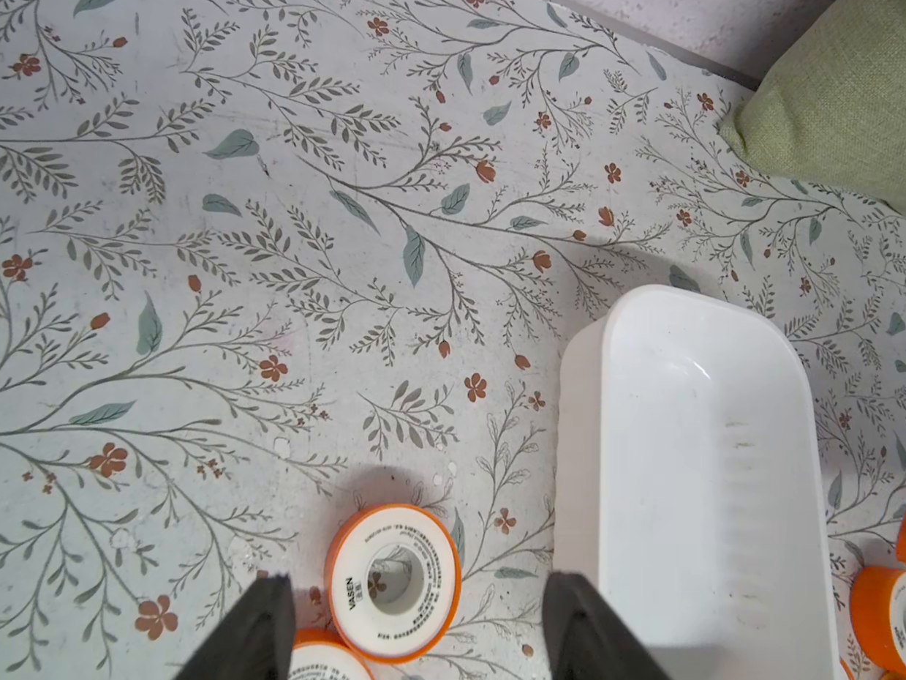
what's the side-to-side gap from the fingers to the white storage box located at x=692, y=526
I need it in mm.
right by 178mm
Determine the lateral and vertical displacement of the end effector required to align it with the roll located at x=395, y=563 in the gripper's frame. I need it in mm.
left by 20mm, down by 141mm
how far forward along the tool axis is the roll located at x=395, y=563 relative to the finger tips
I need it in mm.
121mm
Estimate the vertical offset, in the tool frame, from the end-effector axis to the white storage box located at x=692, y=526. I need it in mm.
down by 180mm
